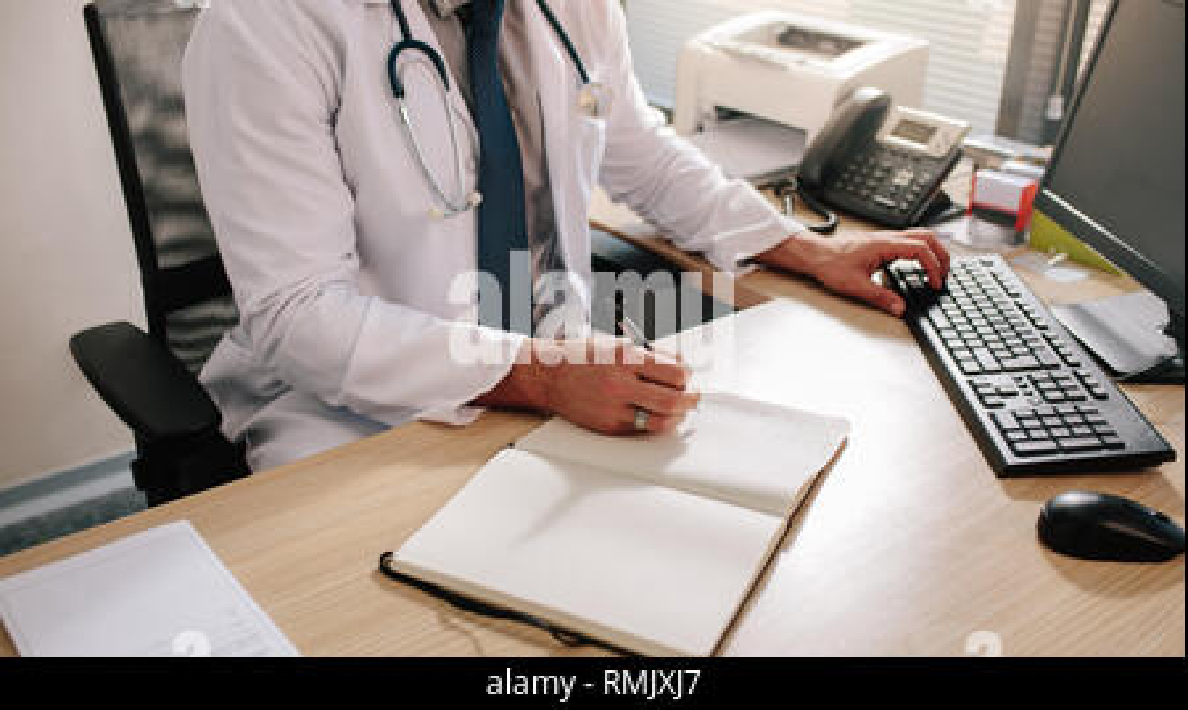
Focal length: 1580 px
[request] The white printer, length end to end, in centimeters?
[reply] 33 cm, roughly.
[request] Please report the distance between the lens and the black computer keyboard. Measure in centimeters.
[reply] Close to 143 cm.
